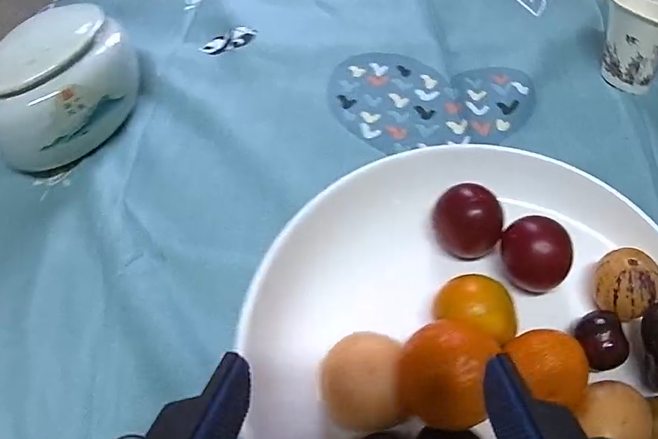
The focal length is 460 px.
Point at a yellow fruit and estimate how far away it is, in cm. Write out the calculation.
Location: (479, 301)
Endpoints: (440, 289), (516, 319)
Span in pixels = √((516 − 440)² + (319 − 289)²) = 82 px
True span ≈ 3.8 cm
Distance = focal length × true span ÷ span in pixels = 460 × 3.8 ÷ 82 = 21.3 cm
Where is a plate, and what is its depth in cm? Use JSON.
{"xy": [358, 260], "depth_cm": 24.1}
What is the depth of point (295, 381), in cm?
20.3
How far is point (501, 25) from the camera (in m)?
0.400
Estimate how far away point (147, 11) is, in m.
0.398
